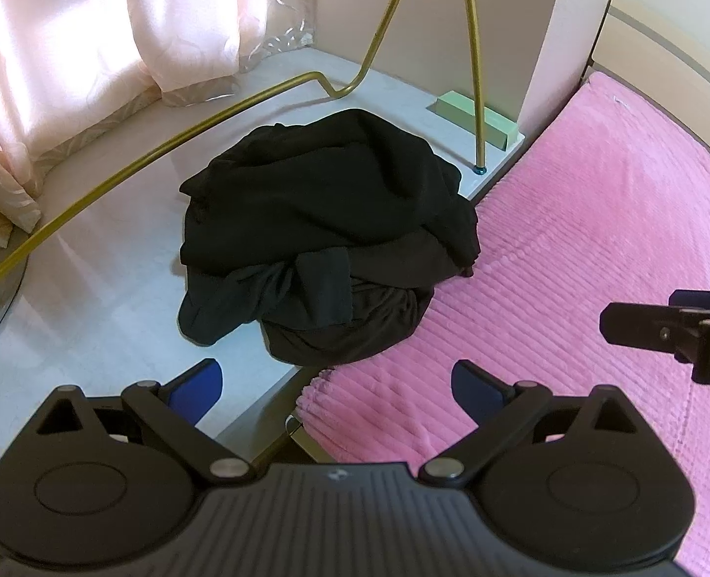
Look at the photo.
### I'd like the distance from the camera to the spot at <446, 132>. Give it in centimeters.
70.3 cm.

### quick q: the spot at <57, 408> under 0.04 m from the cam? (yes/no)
No.

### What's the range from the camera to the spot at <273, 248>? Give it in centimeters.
43.8 cm.

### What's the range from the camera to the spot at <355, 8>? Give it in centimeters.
71.1 cm.

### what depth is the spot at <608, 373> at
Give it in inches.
17.4 in.

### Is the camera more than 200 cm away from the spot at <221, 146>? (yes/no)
No.

